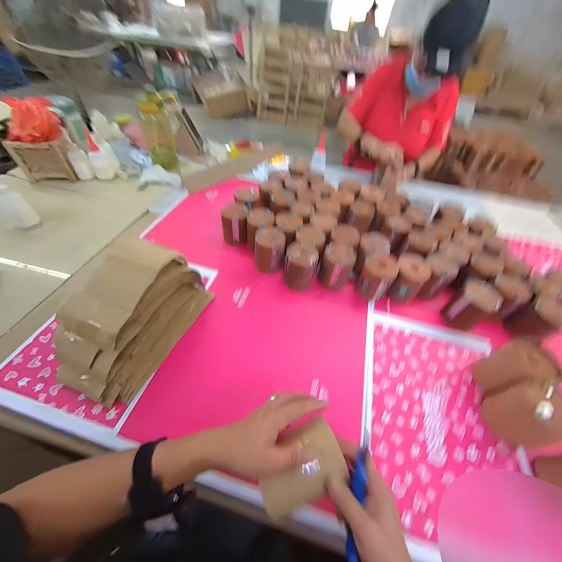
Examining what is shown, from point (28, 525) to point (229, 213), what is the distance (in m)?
0.61

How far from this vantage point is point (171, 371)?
1.905ft

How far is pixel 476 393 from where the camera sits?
497mm

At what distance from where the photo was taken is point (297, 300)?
2.257 ft

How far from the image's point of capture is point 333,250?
61.9 cm

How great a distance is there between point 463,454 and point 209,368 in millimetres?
547

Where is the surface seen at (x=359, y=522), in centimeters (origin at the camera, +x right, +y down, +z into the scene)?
(8.8, 27.3, 27.5)

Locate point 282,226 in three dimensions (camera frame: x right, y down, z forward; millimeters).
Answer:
(4, -149, 666)

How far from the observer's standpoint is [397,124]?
39.50 inches

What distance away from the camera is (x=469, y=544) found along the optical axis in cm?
48.3

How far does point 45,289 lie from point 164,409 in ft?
1.56

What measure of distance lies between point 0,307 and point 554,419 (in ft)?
3.80

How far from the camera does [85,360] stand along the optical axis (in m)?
0.43

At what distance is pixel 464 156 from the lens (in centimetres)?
136.5

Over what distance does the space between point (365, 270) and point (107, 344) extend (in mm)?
553

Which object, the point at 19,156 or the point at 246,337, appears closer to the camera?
the point at 246,337

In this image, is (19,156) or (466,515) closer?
(466,515)

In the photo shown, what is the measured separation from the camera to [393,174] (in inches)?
37.11

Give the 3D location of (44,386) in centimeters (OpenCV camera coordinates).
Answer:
(-43.4, 19.3, 44.8)

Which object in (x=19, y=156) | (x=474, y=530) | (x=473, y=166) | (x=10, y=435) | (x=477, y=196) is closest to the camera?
(x=474, y=530)

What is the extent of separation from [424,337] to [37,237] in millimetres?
1129

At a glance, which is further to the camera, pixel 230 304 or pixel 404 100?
pixel 404 100

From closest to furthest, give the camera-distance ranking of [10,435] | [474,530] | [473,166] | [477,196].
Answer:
[474,530], [10,435], [477,196], [473,166]
